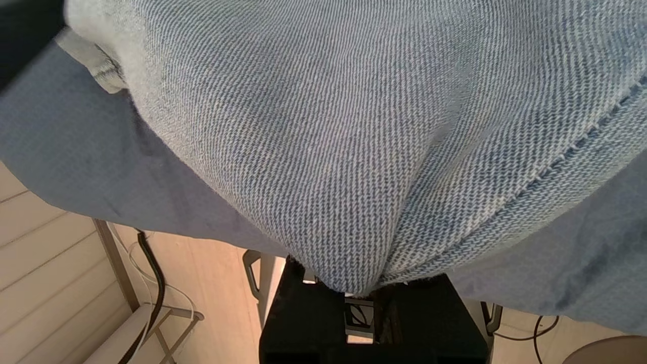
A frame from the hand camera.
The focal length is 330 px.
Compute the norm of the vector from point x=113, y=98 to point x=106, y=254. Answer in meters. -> ~1.375 m
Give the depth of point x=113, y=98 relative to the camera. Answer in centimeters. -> ~23.4 cm
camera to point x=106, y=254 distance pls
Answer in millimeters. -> ~1333 mm
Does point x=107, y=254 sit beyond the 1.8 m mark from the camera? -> no
